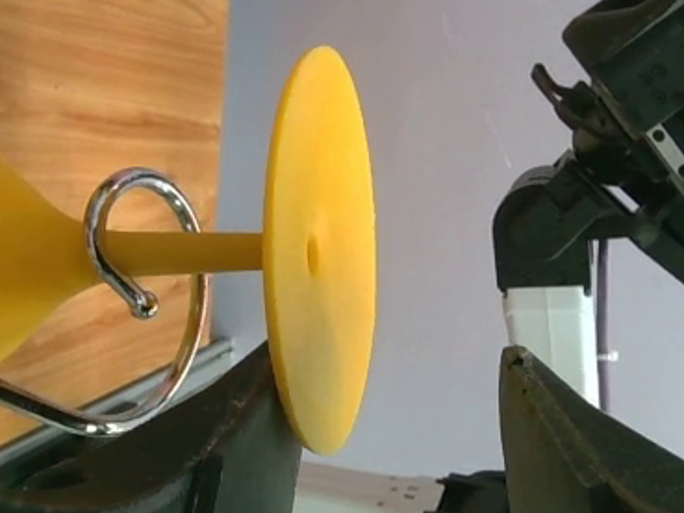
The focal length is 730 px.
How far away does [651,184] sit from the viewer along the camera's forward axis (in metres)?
0.41

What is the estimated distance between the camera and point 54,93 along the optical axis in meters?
0.59

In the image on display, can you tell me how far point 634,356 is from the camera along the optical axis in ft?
2.54

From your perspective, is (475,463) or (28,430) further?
(475,463)

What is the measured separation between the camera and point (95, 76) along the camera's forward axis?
0.63 meters

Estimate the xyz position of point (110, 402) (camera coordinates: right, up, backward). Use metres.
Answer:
(-0.222, -0.142, -0.718)

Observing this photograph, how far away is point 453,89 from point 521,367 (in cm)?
72.1

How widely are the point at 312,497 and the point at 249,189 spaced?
0.42 m

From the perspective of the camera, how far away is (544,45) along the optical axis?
30.28 inches

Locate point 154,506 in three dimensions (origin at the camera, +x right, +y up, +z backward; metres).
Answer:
(-0.016, -0.022, -0.065)

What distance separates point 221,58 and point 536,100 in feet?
1.17

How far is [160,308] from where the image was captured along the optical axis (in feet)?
2.56

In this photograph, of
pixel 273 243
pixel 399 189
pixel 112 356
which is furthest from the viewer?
pixel 399 189

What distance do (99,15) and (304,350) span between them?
587 millimetres

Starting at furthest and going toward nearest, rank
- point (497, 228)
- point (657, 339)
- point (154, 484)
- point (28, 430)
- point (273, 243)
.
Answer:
point (657, 339) → point (28, 430) → point (497, 228) → point (273, 243) → point (154, 484)

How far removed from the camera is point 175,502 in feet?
0.23

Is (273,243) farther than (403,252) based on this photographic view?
No

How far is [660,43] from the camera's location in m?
0.32

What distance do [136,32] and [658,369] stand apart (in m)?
0.63

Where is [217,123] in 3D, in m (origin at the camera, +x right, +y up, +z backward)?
(-0.139, 0.152, -0.840)

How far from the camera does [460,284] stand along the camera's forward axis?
2.730 ft

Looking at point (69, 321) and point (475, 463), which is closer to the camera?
point (69, 321)

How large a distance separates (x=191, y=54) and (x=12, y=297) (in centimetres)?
66.1
